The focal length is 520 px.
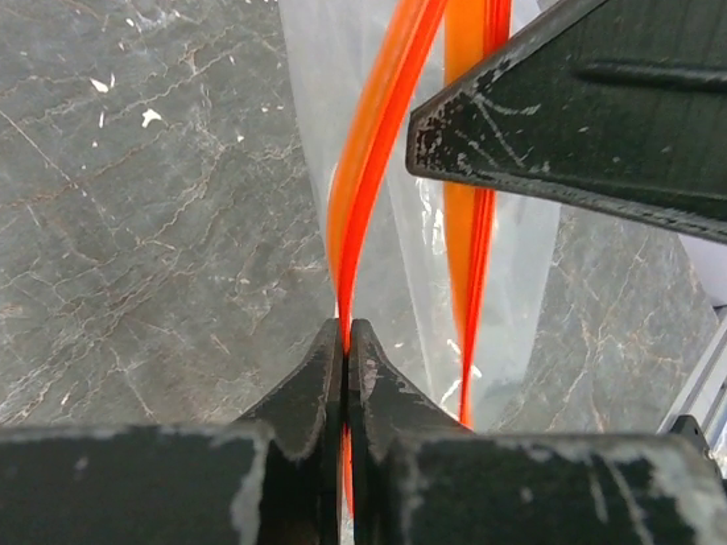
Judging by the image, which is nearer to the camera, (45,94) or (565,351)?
(45,94)

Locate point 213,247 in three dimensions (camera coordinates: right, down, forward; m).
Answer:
(-0.073, -0.012, 0.248)

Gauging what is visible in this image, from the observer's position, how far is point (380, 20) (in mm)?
357

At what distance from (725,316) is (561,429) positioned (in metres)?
0.36

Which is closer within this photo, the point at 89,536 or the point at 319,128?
the point at 89,536

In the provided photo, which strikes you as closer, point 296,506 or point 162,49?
point 296,506

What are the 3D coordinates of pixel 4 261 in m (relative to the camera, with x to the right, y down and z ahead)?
(-0.140, -0.004, 0.196)

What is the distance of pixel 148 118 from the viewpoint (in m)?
0.24

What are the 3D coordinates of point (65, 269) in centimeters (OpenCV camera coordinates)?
(-12.2, -0.1, 20.8)

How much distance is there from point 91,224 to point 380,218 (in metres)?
0.16

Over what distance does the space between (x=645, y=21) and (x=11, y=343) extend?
0.720 feet

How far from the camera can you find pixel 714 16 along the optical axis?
0.08 m

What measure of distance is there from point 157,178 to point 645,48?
8.39 inches

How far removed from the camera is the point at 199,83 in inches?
10.47

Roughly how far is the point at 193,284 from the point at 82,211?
5.6 centimetres

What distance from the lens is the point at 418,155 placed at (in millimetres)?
104

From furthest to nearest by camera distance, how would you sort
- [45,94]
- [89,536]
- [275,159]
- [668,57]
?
[275,159] → [45,94] → [668,57] → [89,536]

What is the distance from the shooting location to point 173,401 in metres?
0.22

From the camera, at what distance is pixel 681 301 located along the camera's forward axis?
0.53 metres

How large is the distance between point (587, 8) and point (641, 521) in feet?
0.27

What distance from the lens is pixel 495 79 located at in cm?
9.3

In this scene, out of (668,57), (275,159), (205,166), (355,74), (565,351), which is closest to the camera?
(668,57)

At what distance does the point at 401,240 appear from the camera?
320 mm
